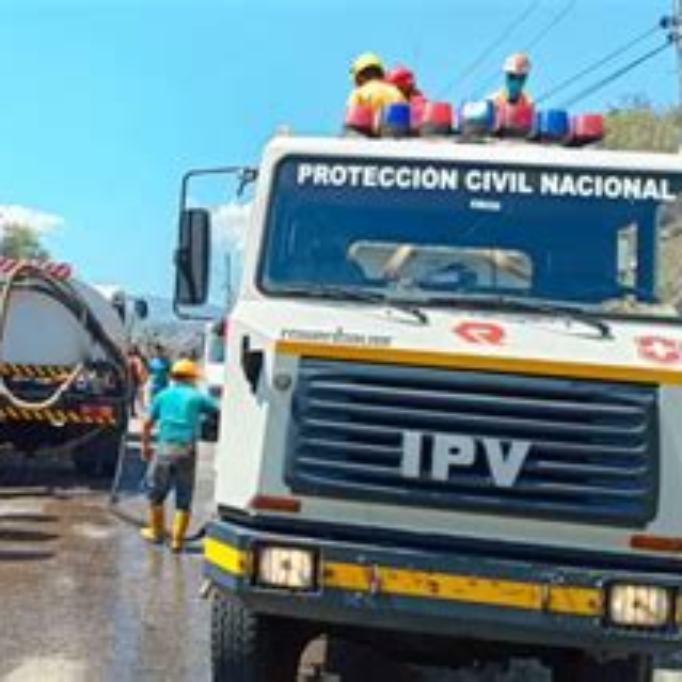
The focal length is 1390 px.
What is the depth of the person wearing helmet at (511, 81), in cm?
714.1
